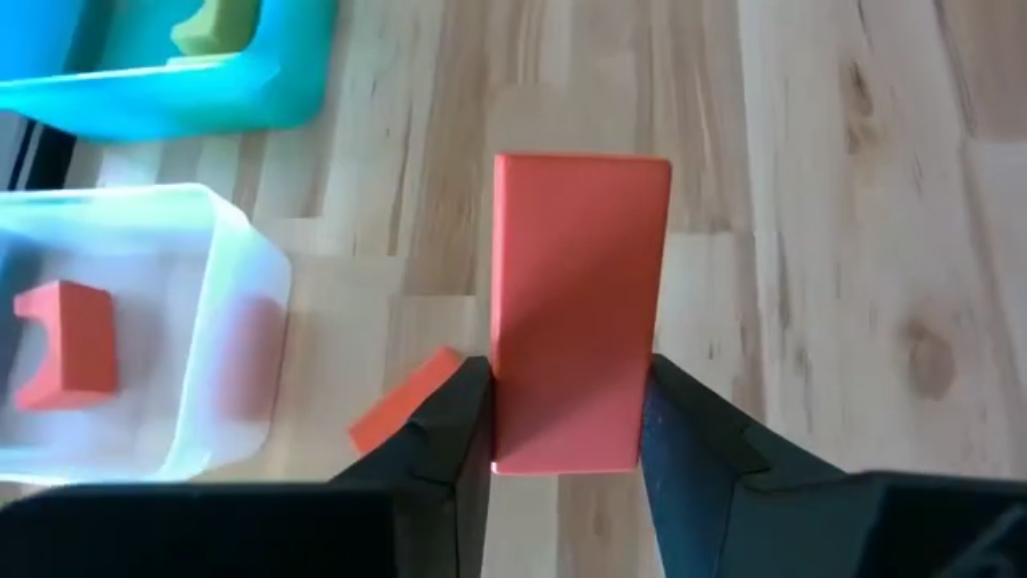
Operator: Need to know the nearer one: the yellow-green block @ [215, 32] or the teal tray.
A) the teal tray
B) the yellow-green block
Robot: A)
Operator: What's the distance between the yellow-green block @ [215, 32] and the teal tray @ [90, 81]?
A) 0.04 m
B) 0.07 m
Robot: B)
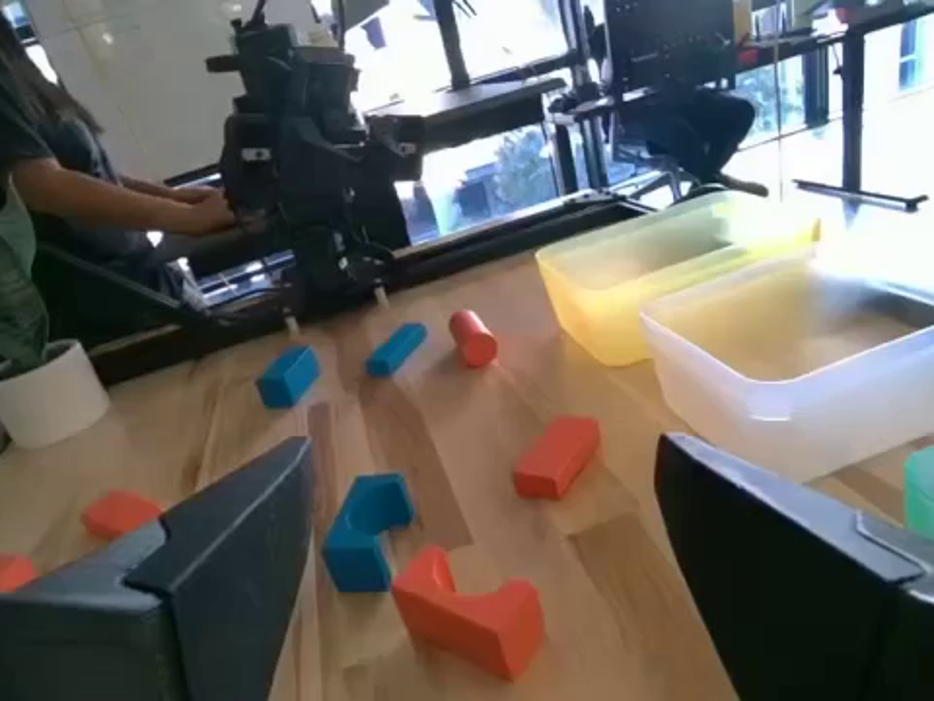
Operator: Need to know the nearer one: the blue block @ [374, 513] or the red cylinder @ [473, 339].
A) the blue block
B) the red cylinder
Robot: A)
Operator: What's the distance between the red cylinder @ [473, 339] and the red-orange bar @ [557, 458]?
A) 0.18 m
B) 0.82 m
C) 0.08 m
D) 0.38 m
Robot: A)
